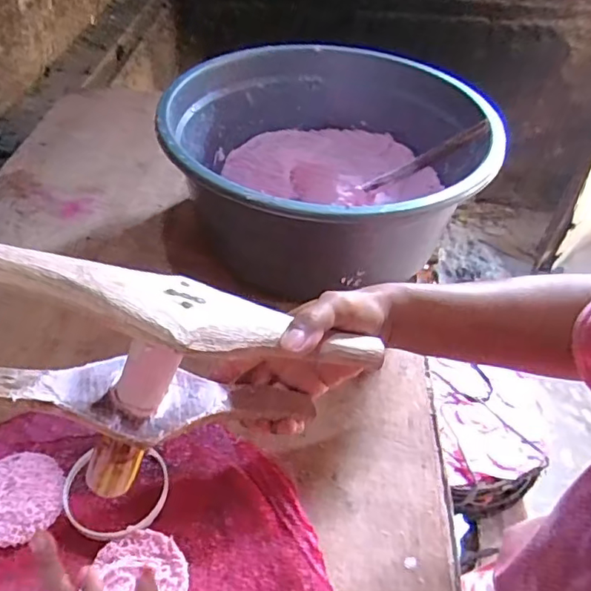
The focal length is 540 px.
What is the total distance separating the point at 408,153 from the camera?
80.8 cm

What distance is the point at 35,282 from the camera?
0.913 feet

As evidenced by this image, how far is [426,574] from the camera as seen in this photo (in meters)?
0.464

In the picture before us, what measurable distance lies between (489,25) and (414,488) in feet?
6.241

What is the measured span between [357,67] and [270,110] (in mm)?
146

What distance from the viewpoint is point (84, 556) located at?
0.436m

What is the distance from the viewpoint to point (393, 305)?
41.2 centimetres

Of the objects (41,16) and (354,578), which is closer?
(354,578)

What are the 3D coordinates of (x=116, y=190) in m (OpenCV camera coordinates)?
(-0.278, -0.161, 0.817)

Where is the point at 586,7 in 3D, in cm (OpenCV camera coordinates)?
(102.1, -101.6, 194.4)

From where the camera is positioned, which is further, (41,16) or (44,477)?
(41,16)

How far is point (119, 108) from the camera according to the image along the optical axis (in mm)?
1007

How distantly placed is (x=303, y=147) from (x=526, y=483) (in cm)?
79.1

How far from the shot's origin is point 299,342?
0.333 metres

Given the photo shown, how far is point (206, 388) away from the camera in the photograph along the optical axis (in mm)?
383

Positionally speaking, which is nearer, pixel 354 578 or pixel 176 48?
pixel 354 578

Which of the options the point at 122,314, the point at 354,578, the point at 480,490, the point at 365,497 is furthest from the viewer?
the point at 480,490

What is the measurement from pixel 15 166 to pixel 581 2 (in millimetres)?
1983

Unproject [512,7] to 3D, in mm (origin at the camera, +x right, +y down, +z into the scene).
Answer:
(746, -994, 1893)

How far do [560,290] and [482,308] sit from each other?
2.69 inches

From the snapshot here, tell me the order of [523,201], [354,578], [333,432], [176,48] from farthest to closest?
[523,201], [176,48], [333,432], [354,578]

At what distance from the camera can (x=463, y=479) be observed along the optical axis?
42.19 inches

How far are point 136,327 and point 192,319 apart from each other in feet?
0.106
